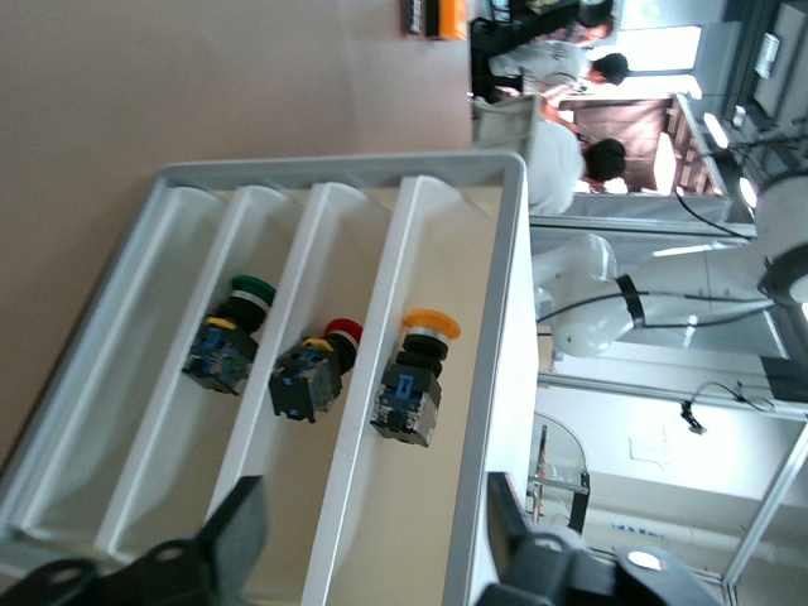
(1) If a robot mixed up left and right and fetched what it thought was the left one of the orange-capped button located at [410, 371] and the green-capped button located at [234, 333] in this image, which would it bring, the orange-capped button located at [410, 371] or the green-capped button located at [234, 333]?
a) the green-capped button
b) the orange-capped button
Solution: b
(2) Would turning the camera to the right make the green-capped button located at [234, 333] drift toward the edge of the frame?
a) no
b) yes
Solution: b
